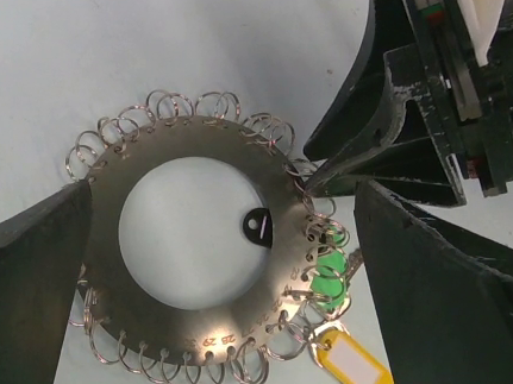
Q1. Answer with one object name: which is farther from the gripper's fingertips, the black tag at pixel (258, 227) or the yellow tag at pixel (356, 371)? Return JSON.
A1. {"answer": "yellow tag"}

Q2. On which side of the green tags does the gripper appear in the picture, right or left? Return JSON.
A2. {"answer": "left"}

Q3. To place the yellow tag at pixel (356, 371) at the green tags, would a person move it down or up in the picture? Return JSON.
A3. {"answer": "up"}

